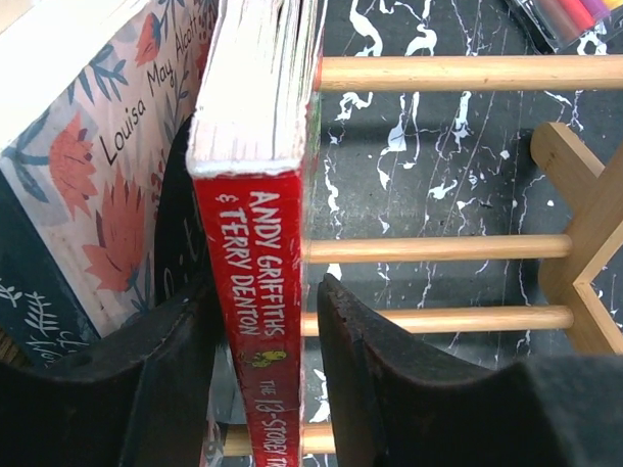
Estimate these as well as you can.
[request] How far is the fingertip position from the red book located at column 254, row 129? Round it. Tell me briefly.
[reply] Approximately 0.08 m.
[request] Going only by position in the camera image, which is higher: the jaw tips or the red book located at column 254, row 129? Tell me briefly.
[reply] The red book located at column 254, row 129 is higher in the camera image.
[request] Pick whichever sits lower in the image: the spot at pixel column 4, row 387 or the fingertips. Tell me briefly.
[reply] The spot at pixel column 4, row 387 is lower in the image.
